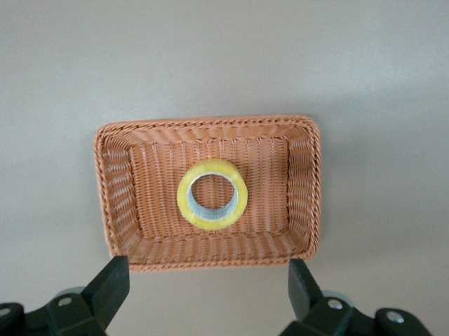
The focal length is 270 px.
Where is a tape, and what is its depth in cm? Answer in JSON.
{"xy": [181, 197], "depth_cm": 43.2}
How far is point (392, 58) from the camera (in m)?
0.456
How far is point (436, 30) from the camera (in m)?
0.450
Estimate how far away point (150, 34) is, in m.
0.436
